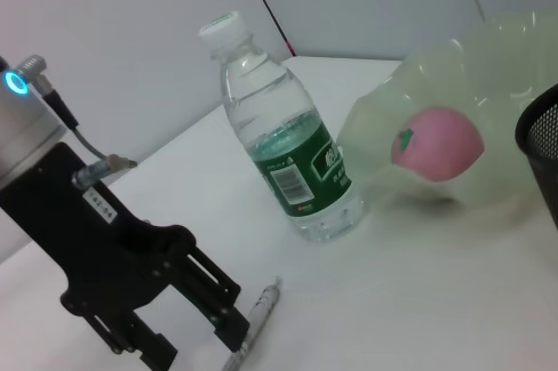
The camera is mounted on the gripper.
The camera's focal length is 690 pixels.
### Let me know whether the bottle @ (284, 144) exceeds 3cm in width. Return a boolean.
true

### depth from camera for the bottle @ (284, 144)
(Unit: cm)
48.0cm

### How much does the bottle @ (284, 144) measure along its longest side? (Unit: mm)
179mm

